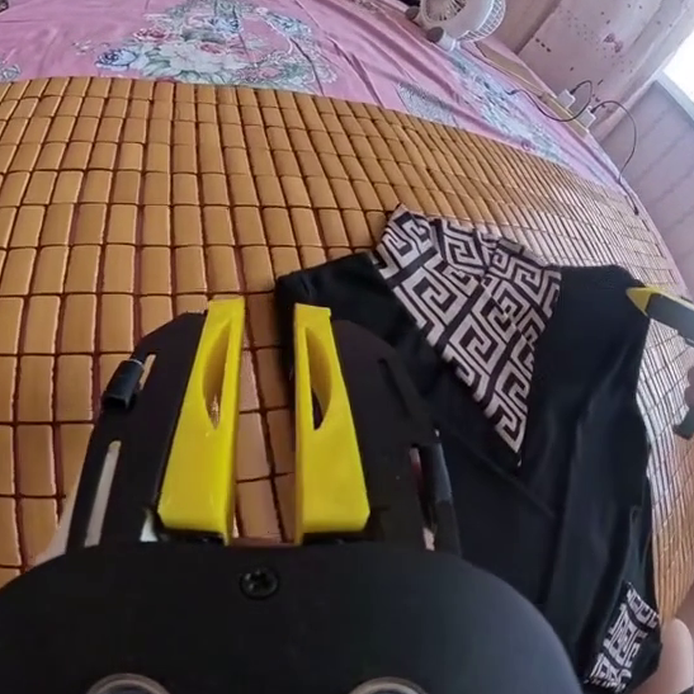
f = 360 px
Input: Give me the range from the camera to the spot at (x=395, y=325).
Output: About 295 mm
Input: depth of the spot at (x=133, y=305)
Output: About 218 mm
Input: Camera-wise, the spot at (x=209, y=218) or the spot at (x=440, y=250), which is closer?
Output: The spot at (x=209, y=218)
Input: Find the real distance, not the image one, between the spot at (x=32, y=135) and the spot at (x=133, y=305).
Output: About 238 mm
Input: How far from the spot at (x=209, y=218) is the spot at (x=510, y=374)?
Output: About 311 mm
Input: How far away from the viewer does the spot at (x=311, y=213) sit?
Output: About 321 mm
